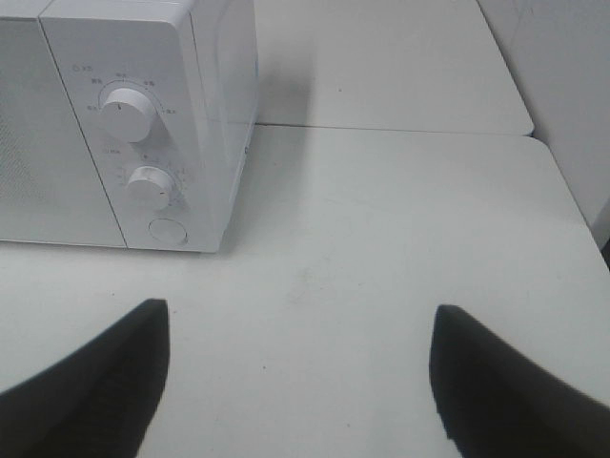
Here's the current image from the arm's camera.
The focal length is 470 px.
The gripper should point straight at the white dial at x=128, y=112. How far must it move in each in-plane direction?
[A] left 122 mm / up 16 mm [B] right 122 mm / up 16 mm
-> A
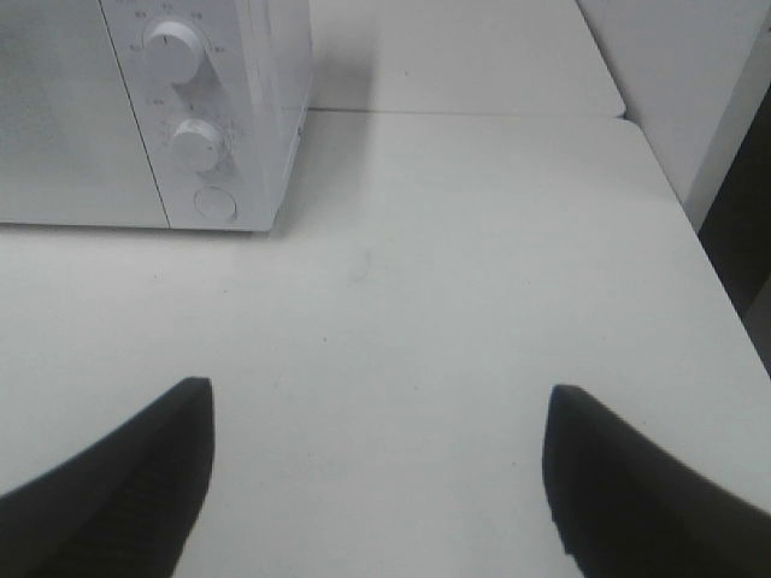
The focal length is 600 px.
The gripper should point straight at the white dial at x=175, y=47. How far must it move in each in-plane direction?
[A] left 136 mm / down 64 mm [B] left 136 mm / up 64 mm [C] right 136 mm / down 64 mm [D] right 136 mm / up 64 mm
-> B
